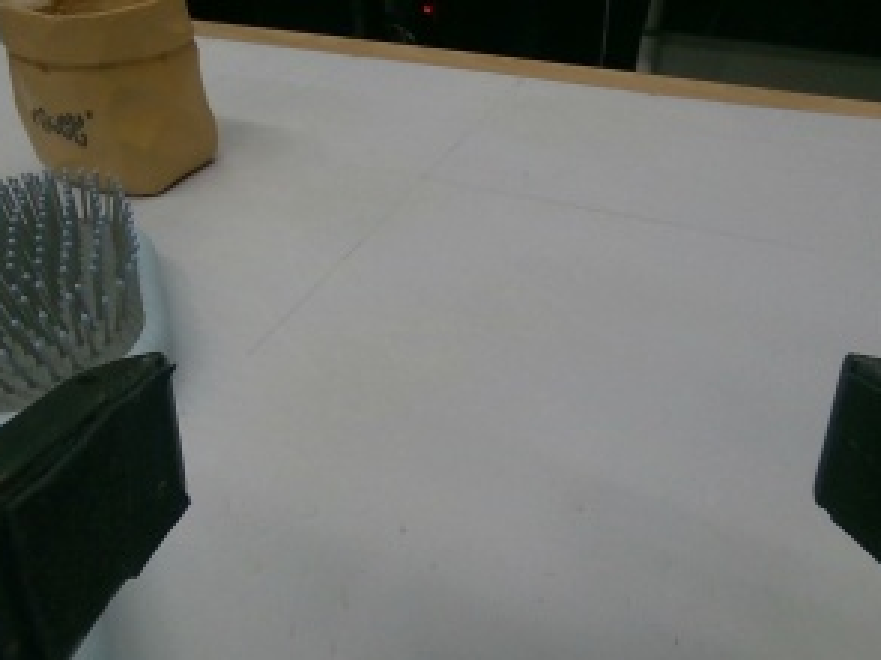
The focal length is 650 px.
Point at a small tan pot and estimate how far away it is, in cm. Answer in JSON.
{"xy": [103, 52], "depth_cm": 25.4}
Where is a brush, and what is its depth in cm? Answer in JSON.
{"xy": [16, 300], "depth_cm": 17.6}
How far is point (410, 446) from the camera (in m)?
0.180
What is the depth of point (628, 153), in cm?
31.8
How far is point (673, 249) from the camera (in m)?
0.252
